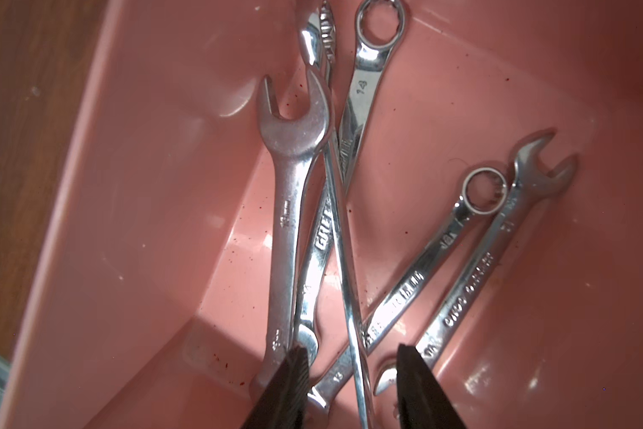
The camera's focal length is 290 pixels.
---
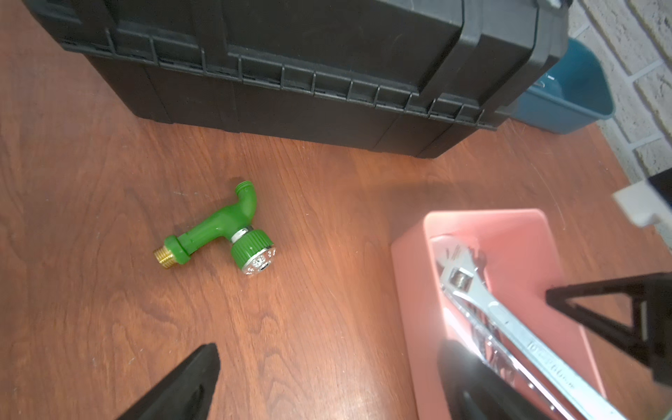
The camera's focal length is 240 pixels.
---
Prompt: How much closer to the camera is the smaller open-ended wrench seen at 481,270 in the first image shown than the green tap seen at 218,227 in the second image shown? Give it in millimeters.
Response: 90 mm.

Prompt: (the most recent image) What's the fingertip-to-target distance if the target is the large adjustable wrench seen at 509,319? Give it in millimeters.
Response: 238 mm.

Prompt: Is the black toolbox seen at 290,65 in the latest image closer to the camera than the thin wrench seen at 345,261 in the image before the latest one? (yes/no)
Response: No.

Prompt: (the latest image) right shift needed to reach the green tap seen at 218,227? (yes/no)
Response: No.

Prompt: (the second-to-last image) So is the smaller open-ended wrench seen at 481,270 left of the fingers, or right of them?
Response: Right.

